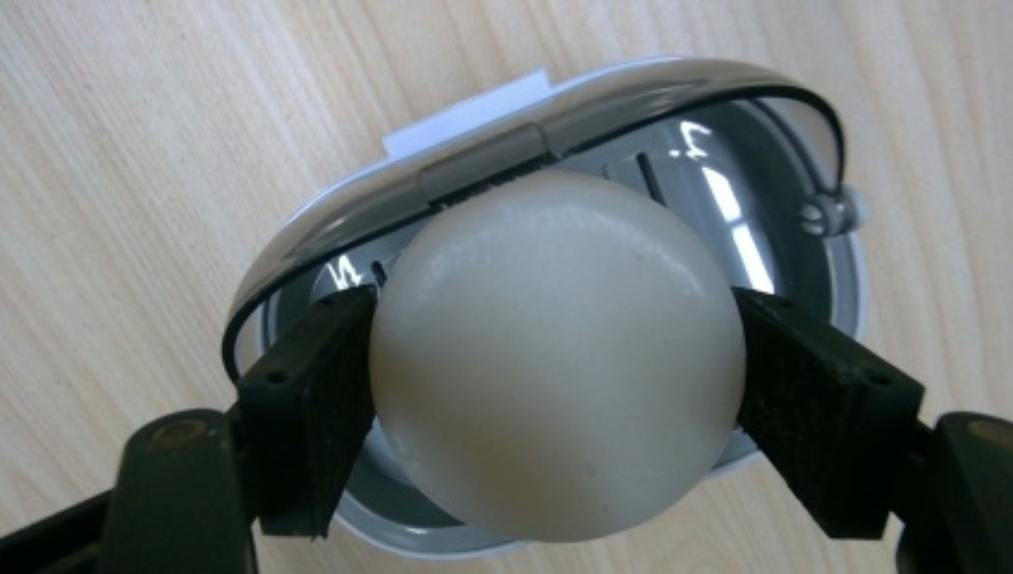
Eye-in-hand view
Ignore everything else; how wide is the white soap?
5.7 cm
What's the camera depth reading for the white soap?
7.5 cm
